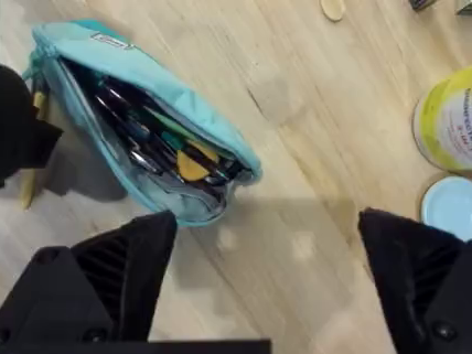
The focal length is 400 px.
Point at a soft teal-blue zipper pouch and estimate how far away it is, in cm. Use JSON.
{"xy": [146, 121], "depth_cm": 38.0}
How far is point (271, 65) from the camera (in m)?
0.43
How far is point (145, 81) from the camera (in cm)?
31.7
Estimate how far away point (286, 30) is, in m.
0.43
